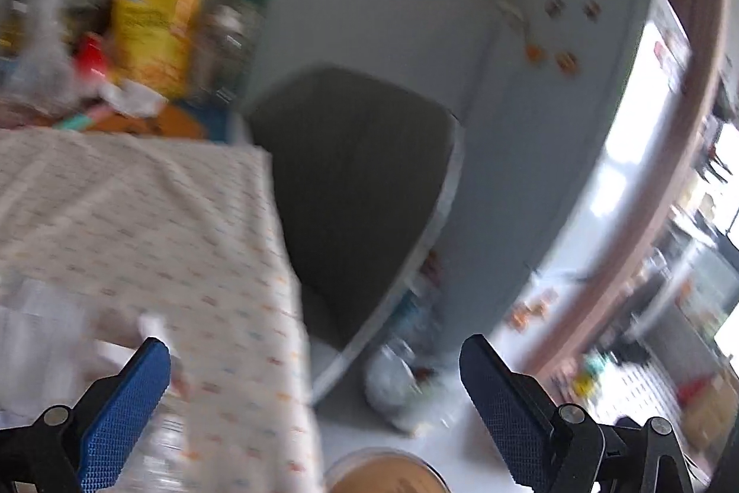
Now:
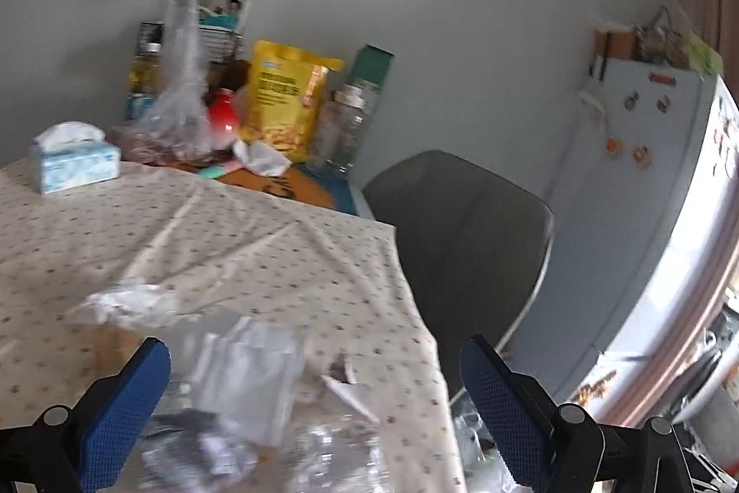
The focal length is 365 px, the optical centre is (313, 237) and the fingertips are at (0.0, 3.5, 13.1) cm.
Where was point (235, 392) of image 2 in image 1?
[17, 369]
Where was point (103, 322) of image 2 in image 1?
out of view
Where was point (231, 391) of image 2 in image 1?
[14, 369]
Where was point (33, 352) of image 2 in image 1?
out of view
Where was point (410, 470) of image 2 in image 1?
[228, 453]
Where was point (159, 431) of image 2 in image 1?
out of view
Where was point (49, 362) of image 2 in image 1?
out of view
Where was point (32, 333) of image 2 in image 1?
out of view
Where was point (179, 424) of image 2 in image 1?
out of view
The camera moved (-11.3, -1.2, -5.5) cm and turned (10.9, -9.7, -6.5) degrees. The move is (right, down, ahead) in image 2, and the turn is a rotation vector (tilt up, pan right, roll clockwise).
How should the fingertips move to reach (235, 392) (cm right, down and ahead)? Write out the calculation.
Same point in image 1: (17, 369)
Lens distortion: too large to triangulate
Depth: about 22.8 cm
Right of the camera: about -5.3 cm
Down from the camera: about 10.5 cm
Offset = (right, down, depth) - fingertips = (-5.3, 10.5, 22.8) - (0.0, 3.5, 13.1) = (-5.3, 7.0, 9.7) cm
Would closing now pinch that exact spot? no
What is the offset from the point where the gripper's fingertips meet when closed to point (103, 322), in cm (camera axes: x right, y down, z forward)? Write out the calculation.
Same point in image 1: out of view, so can't triangulate
Depth: about 24.3 cm
Right of the camera: about -16.2 cm
Down from the camera: about 6.5 cm
Offset = (right, down, depth) - fingertips = (-16.2, 6.5, 24.3) - (0.0, 3.5, 13.1) = (-16.2, 3.0, 11.2) cm
Would closing now pinch that exact spot? no
